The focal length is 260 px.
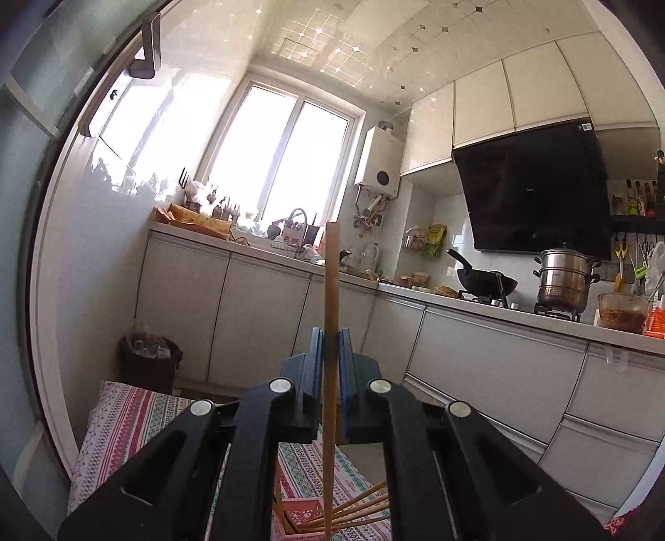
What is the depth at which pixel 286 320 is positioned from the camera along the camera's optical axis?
1.239 metres

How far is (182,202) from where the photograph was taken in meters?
1.435

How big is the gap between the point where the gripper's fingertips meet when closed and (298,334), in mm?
1186

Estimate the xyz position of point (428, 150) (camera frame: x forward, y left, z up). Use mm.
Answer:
(1502, -646, 820)

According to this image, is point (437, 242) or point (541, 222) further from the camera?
point (437, 242)

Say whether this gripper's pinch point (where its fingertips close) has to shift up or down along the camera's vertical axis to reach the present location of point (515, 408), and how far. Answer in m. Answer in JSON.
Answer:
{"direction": "down", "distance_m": 0.403}

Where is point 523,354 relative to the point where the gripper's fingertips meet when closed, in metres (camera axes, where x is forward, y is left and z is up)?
(0.496, -0.617, -0.228)

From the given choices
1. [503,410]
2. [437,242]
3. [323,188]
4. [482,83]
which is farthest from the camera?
[323,188]

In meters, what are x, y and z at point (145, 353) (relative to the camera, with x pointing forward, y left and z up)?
(0.796, 0.755, -0.322)

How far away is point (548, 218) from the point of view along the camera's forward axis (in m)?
0.934

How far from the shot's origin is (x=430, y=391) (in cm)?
93.2

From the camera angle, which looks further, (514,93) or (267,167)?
(267,167)

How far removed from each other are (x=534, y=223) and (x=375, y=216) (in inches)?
48.28

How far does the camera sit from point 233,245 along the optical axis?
3.580ft

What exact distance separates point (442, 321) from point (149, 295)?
1.288 m

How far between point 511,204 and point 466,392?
39.33 inches

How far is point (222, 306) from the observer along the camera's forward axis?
3.608 ft

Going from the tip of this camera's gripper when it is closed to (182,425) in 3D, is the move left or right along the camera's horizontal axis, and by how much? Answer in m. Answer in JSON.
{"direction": "left", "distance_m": 0.043}

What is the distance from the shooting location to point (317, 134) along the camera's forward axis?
77.04 inches

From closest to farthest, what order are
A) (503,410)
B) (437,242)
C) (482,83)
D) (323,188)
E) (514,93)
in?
(503,410)
(514,93)
(482,83)
(437,242)
(323,188)

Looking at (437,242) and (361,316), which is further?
(437,242)

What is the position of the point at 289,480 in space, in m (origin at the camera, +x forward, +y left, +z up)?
(0.401, 0.089, -0.434)

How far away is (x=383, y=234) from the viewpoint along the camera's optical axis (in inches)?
78.53

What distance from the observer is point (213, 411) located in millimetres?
64

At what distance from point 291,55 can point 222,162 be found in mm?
1064

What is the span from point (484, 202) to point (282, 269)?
1190mm
